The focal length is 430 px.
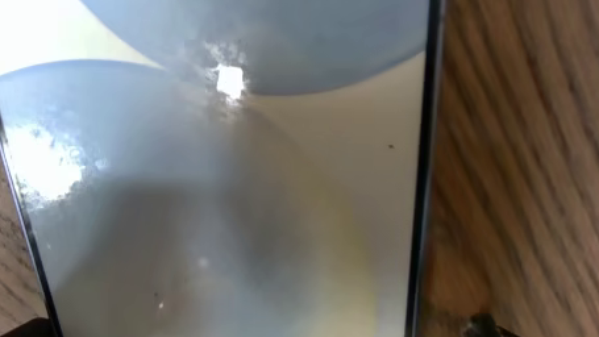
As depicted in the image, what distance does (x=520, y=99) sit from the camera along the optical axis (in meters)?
0.080

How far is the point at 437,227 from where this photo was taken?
0.286 feet

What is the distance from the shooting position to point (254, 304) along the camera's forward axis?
8.4 cm

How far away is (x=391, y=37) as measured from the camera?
2.75 inches

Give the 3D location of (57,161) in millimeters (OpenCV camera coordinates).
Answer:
(-44, -1, 74)

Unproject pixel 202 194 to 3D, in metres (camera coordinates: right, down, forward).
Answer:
(-0.018, 0.005, 0.077)

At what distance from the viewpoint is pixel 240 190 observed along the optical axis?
0.251 feet

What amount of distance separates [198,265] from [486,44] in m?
0.065

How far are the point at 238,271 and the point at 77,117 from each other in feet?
0.133

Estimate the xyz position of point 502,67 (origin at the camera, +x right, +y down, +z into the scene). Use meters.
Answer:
(0.035, -0.017, 0.078)

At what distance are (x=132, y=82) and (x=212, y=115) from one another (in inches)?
0.56

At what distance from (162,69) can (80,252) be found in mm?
40

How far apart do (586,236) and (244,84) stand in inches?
2.92

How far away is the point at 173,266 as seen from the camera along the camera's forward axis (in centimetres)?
8.1

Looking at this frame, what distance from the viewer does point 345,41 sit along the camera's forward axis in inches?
2.74

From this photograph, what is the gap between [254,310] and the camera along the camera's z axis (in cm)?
8.4

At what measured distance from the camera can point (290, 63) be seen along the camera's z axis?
7.0 centimetres

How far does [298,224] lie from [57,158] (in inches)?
1.78
